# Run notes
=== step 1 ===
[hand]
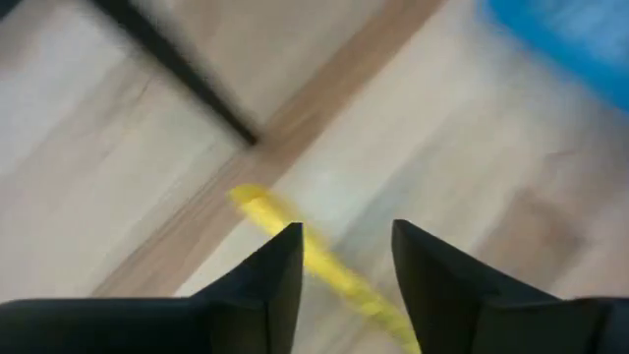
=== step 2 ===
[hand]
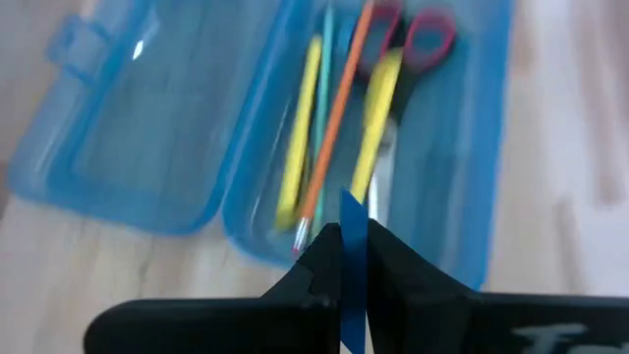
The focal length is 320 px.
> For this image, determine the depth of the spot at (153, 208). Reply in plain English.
Roughly 19.1 cm from the viewpoint.
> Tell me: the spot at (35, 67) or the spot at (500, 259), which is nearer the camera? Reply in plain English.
Looks like the spot at (500, 259).
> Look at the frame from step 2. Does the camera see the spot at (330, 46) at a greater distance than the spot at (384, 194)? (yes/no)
Yes
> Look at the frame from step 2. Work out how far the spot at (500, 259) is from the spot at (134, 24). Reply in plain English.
Looks like 31.2 cm.
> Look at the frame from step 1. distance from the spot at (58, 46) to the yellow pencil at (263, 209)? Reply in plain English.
18.6 cm or so.
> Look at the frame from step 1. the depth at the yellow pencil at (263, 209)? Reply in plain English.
Estimated at 17.5 cm.
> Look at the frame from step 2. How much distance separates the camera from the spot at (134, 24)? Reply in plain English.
The depth is 24.6 cm.
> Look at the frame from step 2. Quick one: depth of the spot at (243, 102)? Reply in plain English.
About 22.5 cm from the camera.
